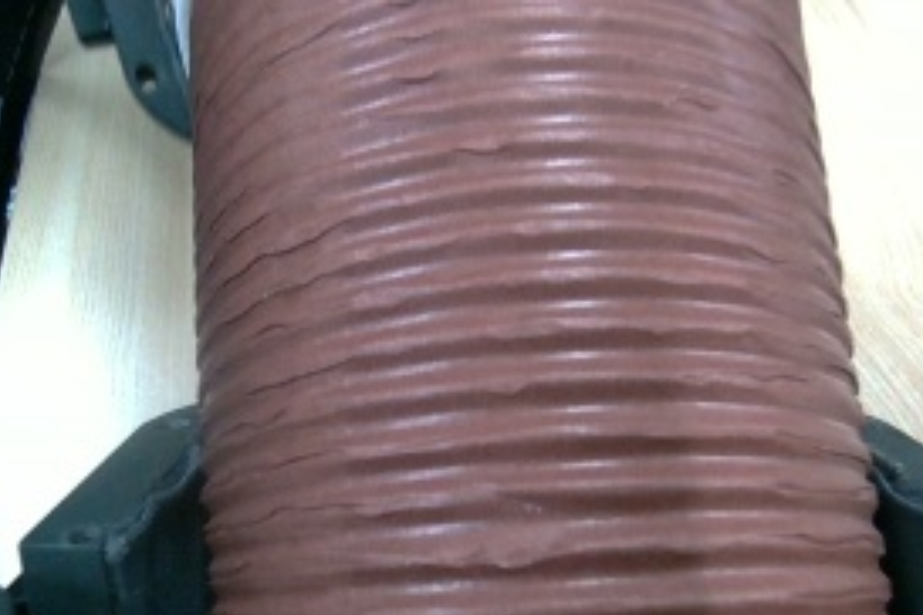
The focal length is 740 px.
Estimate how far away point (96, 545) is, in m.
0.064
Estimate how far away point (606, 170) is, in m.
0.061
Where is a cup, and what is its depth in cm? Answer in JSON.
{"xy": [525, 305], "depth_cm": 5.9}
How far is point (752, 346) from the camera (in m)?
0.063
